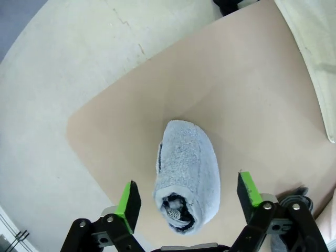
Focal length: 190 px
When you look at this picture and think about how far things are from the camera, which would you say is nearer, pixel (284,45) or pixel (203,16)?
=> Pixel (284,45)
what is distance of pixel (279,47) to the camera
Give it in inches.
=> Approx. 9.0 in
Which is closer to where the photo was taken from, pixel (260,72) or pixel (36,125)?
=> Pixel (260,72)
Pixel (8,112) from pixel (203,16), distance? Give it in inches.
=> Approx. 75.2 in
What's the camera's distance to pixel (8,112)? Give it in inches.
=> Approx. 55.7 in
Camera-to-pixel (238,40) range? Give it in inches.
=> Approx. 9.4 in
